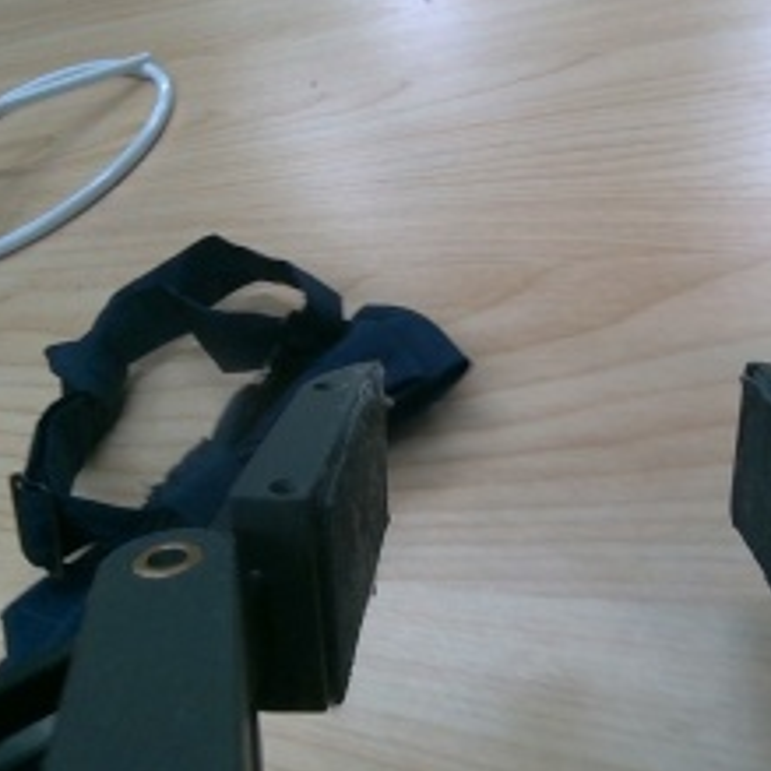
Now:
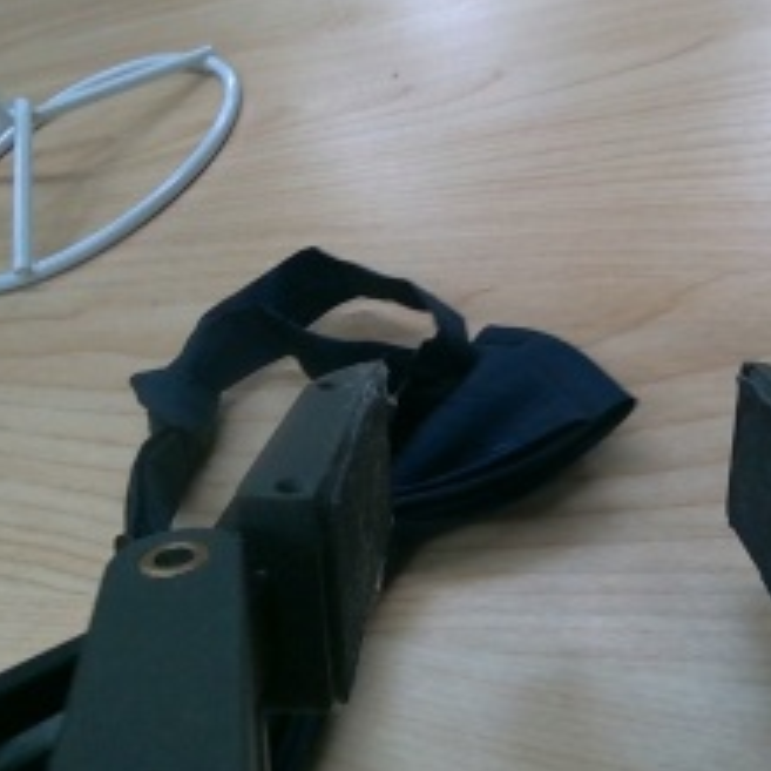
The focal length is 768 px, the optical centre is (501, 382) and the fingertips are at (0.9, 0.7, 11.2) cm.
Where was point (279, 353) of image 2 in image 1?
[183, 329]
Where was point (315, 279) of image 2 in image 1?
[218, 264]
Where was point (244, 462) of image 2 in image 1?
[147, 426]
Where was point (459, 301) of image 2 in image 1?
[348, 282]
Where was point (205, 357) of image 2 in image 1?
[115, 331]
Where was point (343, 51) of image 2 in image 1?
[272, 60]
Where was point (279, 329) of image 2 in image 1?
[182, 308]
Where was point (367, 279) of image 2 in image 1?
[258, 262]
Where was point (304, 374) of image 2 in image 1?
[203, 350]
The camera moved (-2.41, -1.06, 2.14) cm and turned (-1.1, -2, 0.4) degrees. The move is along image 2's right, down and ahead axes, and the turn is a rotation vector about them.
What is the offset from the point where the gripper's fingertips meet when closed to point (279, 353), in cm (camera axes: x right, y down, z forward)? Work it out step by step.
Match in image 1: (183, 329)
Lens distortion: small
Corrected for the turn = (183, 329) rotated by (1.1, 2, -0.4) degrees = (213, 317)
Disparity in x = 213 - 279 = -66 px
Pixels from centre = 213 - 501 = -288 px
Depth = (focal length · move right - pixels from centre · move ahead) / disparity = (768 · (-2.41) - (-288) · 2.14) / (-66) = (-1850.88 - (-616.32)) / (-66) = -1234.56 / (-66) = 18.7 cm
Right of the camera = (x - centre x) · depth / focal length = (279 - 501) · 18.7 / 768 = -5.4 cm
Down from the camera = (y - centre y) · depth / focal length = (353 - 382) · 18.7 / 768 = -0.7 cm
From the fingertips = (right, down, depth) - fingertips = (-5.4, -0.7, 18.7) - (0.9, 0.7, 11.2) = (-6.3, -1.4, 7.5) cm
Between the fingers? no
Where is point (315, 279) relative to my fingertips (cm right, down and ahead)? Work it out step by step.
Match in image 1: (218, 264)
Lens distortion: small
Corrected for the turn = (218, 264) rotated by (1.1, 2, -0.4) degrees = (246, 252)
Disparity in x = 246 - 315 = -69 px
Pixels from centre = 246 - 501 = -255 px
Depth = (focal length · move right - pixels from centre · move ahead) / disparity = (768 · (-2.41) - (-255) · 2.14) / (-69) = (-1850.88 - (-545.7)) / (-69) = -1305.18 / (-69) = 18.9 cm
Right of the camera = (x - centre x) · depth / focal length = (315 - 501) · 18.9 / 768 = -4.6 cm
Down from the camera = (y - centre y) · depth / focal length = (279 - 382) · 18.9 / 768 = -2.5 cm
From the fingertips = (right, down, depth) - fingertips = (-4.6, -2.5, 18.9) - (0.9, 0.7, 11.2) = (-5.5, -3.2, 7.7) cm
Between the fingers? no
